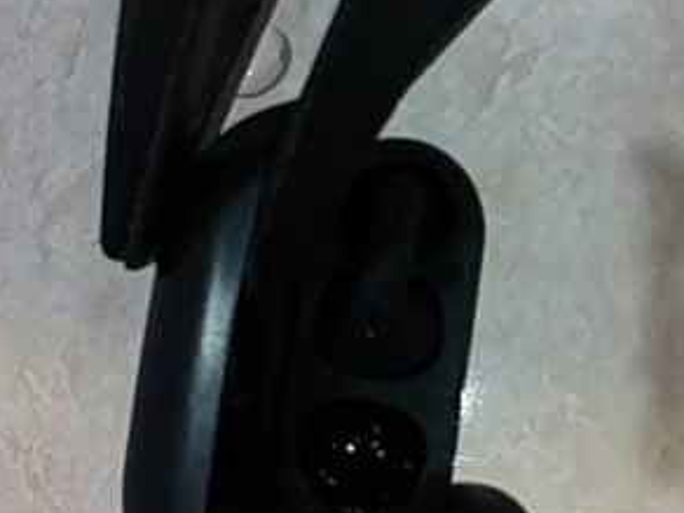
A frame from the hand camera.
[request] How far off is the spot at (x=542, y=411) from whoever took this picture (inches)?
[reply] 15.8 inches
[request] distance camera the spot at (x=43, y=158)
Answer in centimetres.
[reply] 53.2 centimetres
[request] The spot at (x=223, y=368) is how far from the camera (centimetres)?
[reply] 8.6 centimetres
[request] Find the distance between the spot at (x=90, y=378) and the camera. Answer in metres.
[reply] 0.487 metres
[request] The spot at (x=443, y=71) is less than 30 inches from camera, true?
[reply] yep
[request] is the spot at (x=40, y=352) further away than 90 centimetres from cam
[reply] nope
